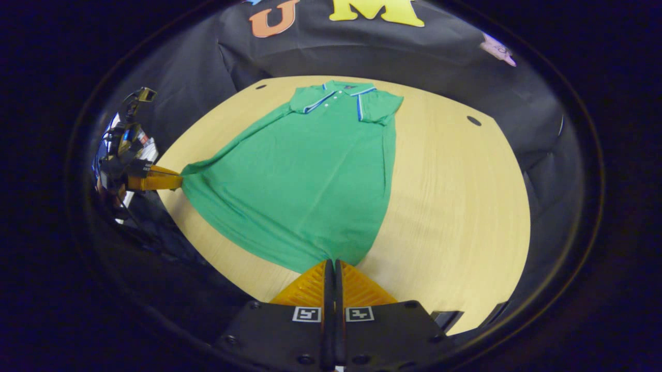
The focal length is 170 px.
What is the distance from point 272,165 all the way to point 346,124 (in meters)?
0.179

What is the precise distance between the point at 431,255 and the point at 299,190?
0.693 feet

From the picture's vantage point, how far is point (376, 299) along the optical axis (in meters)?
0.077

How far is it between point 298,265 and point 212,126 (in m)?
0.571

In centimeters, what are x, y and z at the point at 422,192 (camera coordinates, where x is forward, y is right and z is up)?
(21.9, 13.4, -0.3)

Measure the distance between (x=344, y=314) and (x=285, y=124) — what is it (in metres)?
0.396

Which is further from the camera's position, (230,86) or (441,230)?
(230,86)

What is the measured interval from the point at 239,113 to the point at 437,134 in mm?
584

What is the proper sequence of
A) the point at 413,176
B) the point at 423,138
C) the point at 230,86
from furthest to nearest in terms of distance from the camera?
the point at 230,86 > the point at 423,138 > the point at 413,176

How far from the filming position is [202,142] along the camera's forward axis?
37.8cm

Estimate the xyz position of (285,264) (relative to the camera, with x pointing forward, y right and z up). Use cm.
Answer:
(18.2, -5.7, -10.5)

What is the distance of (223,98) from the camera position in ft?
2.160

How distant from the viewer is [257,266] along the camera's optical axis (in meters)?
0.182

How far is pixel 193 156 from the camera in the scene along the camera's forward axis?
13.52 inches

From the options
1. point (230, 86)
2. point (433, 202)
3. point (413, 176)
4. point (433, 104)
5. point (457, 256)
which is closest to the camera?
point (457, 256)

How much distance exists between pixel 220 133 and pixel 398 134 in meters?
0.477

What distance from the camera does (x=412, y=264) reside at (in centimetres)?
16.5

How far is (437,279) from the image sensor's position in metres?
0.147

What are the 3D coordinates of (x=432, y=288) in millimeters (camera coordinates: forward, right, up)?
(141, 124, -137)

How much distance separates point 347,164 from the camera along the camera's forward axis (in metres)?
0.262

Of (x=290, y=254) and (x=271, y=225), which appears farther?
(x=271, y=225)

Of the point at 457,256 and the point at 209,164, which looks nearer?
the point at 457,256

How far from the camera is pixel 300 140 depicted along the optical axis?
308 millimetres
